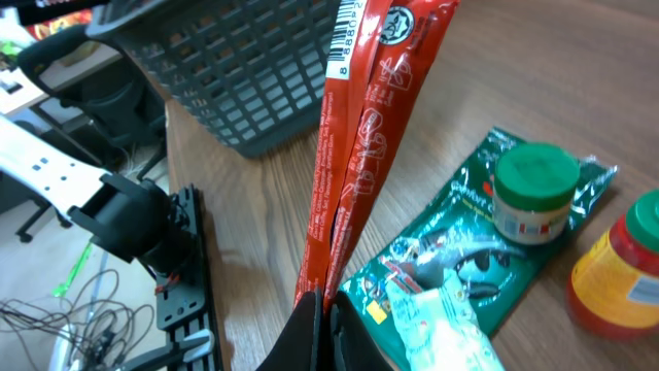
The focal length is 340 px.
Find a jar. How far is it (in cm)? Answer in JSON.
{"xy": [536, 171], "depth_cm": 29.6}
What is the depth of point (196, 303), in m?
0.410
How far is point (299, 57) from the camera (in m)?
0.492
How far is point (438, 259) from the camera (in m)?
0.352
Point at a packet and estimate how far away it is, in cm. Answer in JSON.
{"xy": [451, 240], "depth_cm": 36.2}
